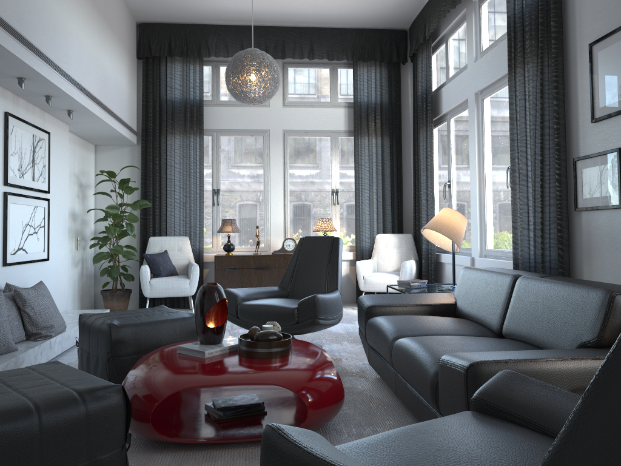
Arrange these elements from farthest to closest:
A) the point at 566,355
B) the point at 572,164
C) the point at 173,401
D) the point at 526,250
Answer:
the point at 526,250 → the point at 572,164 → the point at 173,401 → the point at 566,355

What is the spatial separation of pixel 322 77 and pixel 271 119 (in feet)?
2.68

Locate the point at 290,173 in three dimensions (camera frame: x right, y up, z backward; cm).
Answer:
(-24, 45, -647)

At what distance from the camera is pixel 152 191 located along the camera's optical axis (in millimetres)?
6157

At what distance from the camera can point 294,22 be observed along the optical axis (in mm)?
6297

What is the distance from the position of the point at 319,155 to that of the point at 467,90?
207 cm

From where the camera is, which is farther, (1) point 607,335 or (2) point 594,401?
(1) point 607,335

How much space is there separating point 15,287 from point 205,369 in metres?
2.28

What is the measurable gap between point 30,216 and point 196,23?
3200 millimetres

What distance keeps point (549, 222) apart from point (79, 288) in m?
4.62

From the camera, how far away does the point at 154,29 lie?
6.20m

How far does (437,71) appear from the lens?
6.00 metres

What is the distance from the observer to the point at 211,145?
6.37 metres

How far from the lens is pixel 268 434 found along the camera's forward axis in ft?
3.60

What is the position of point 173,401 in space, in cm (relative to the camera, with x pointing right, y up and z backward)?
(-67, -94, -265)

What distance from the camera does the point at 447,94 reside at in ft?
18.1

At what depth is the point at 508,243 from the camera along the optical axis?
433 cm

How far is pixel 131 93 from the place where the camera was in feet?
19.6

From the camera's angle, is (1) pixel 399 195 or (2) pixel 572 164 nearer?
(2) pixel 572 164

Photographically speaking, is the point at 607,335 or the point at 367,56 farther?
the point at 367,56

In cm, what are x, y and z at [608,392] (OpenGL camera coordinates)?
(39, -23, -70)

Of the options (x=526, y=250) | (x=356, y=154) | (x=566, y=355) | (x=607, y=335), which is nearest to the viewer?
(x=566, y=355)

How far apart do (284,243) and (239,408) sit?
11.8 ft
